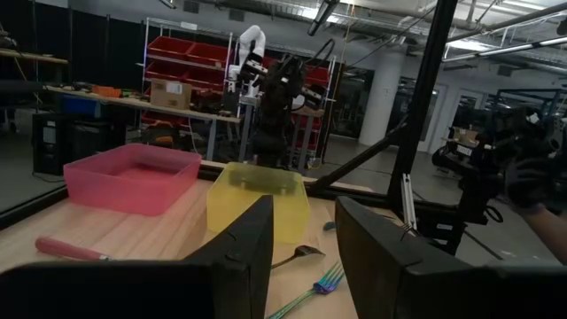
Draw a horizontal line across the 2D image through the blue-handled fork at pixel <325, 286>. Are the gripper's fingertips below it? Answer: no
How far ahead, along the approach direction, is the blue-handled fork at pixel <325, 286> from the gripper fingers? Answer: 0.227 m
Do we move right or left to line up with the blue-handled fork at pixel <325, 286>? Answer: right
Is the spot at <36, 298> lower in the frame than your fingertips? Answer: yes
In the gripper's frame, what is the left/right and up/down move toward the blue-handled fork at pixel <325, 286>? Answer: right by 0.046 m / down by 0.251 m
